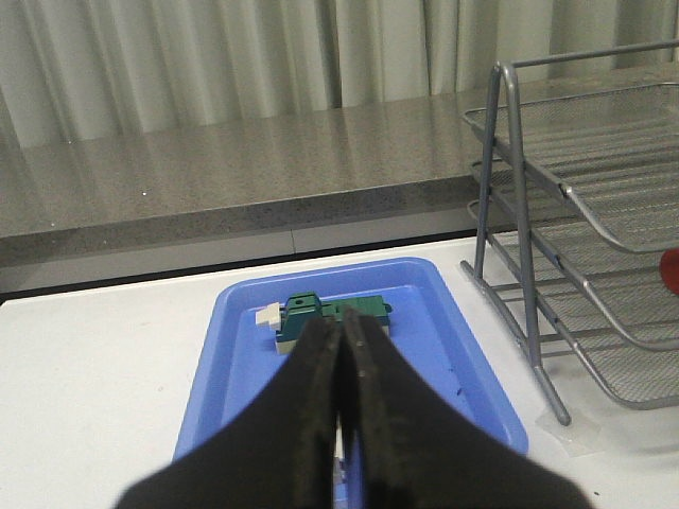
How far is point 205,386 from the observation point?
47.9cm

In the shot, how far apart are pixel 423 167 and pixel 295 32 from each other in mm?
578

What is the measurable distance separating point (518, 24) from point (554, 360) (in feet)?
3.087

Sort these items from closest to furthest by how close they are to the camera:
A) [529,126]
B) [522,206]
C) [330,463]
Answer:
[330,463], [522,206], [529,126]

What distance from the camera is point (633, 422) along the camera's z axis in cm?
41.9

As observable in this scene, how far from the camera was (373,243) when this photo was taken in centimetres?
75.4

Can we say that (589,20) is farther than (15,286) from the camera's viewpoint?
Yes

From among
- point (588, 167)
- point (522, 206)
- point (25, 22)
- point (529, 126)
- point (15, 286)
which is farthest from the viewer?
point (25, 22)

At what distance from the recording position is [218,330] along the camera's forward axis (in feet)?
1.836

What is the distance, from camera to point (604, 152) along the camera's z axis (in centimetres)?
53.3

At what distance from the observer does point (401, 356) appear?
95 mm

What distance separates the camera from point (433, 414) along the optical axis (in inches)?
2.99

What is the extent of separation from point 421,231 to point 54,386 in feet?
1.607

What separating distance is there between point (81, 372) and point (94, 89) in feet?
2.678

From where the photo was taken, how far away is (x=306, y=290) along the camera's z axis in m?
0.639

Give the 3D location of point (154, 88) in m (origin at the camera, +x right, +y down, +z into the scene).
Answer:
(-0.423, -0.324, 1.190)

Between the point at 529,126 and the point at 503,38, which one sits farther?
the point at 503,38

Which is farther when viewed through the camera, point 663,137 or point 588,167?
point 663,137

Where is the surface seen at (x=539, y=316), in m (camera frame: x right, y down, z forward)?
(0.206, 0.088, 0.540)

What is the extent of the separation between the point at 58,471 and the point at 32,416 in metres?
0.095

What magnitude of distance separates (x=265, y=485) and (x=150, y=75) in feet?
4.101

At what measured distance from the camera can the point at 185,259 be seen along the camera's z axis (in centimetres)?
74.0

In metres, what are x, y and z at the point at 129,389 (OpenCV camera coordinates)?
(-0.213, 0.161, 0.531)
